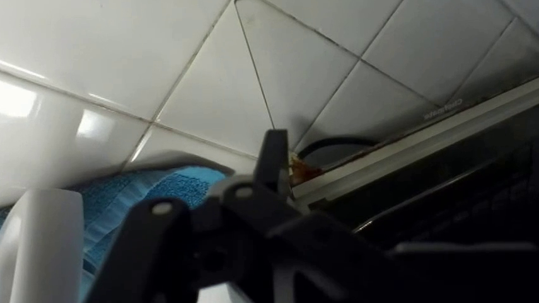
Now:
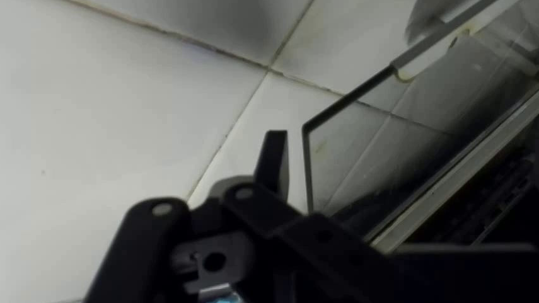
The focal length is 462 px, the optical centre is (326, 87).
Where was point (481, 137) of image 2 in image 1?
[471, 112]
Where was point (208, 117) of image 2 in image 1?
[200, 5]
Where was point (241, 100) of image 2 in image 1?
[222, 0]
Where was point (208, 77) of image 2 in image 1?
out of view
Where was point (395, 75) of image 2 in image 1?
out of view
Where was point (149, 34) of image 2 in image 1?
out of view
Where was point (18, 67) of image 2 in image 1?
out of view
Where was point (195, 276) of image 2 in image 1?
on the gripper
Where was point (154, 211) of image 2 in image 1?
on the gripper
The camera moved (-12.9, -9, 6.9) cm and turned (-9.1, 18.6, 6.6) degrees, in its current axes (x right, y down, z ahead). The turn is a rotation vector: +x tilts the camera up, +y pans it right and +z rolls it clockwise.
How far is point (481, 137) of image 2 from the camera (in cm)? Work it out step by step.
Same point in image 1: (471, 112)
Lens distortion: small
Corrected for the turn = (471, 112) rotated by (9.1, -18.6, -6.6) degrees = (315, 31)
Parallax in x = 315 - 481 = -166 px
Pixels from centre = 315 - 326 = -11 px
Depth = (focal length × move right - pixels from centre × move ahead) / parallax = (462 × (-12.9) - (-11) × 6.9) / (-166) = (-5959.8 - (-75.9)) / (-166) = -5883.9 / (-166) = 35.4 cm
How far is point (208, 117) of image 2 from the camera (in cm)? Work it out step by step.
Same point in image 1: (200, 5)
Lens distortion: small
Corrected for the turn = (200, 5) rotated by (9.1, -18.6, -6.6) degrees = (-11, -67)
Parallax in x = -11 - 208 = -219 px
Pixels from centre = -11 - 326 = -337 px
Depth = (focal length × move right - pixels from centre × move ahead) / parallax = (462 × (-12.9) - (-337) × 6.9) / (-219) = (-5959.8 - (-2325.3)) / (-219) = -3634.5 / (-219) = 16.6 cm
